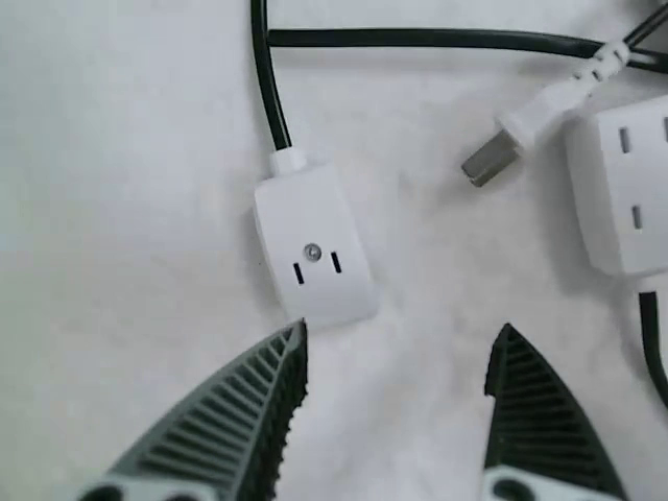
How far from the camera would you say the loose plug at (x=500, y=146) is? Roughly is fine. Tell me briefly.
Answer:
Somewhere near 14 cm.
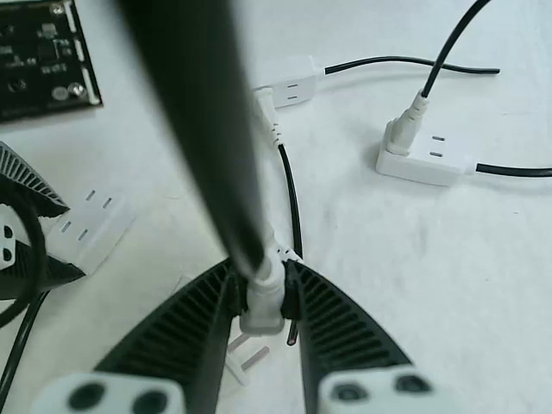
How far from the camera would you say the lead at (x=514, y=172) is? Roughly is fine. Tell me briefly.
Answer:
Somewhere near 23 cm.
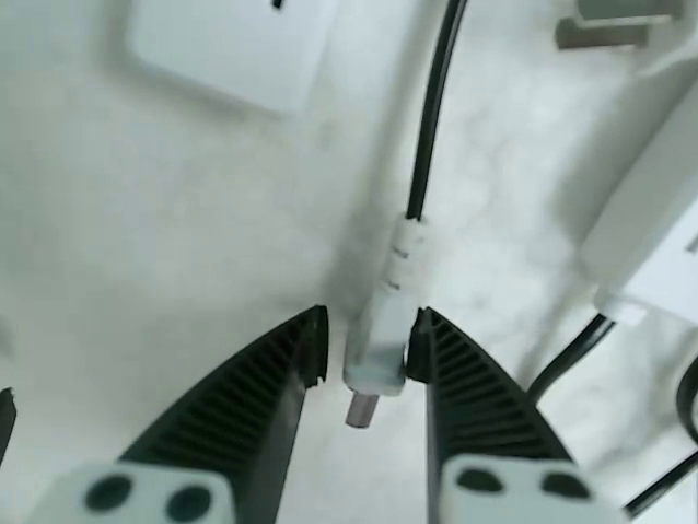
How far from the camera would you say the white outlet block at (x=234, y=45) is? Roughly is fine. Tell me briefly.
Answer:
Somewhere near 8 cm.
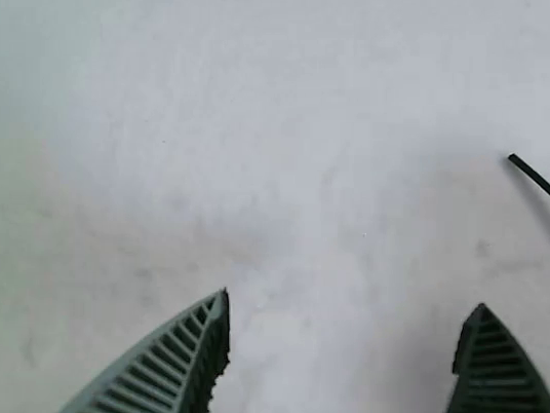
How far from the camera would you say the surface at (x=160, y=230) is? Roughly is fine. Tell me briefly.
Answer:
Somewhere near 19 cm.
